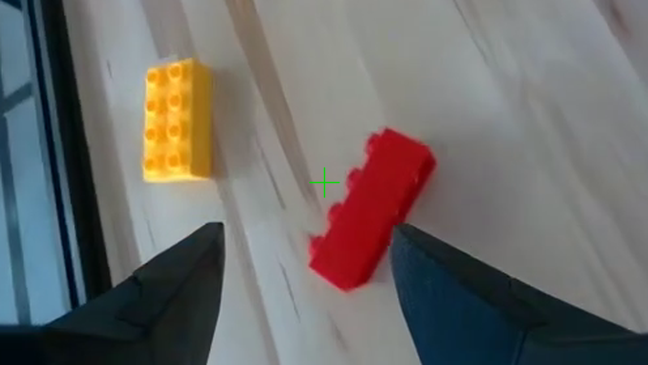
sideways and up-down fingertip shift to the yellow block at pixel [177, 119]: left by 2.5 in and up by 0.2 in
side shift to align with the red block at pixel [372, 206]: right by 1.0 in
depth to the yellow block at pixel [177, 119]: 8.8 in
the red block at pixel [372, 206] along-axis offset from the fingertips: 2.0 in
